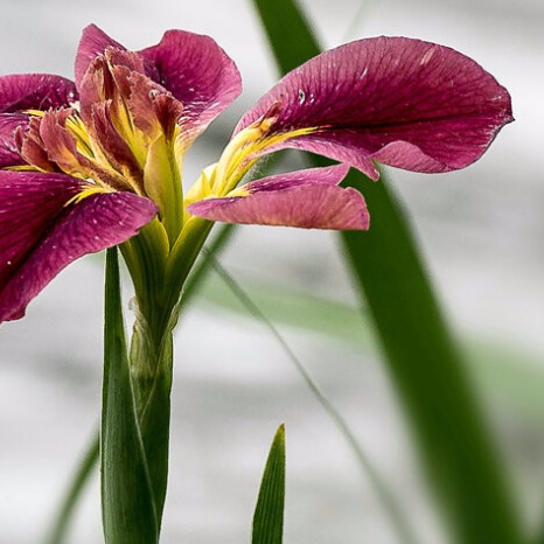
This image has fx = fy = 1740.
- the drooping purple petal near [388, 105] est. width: 0.02 m.
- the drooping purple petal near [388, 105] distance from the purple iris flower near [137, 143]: 0.05 m.
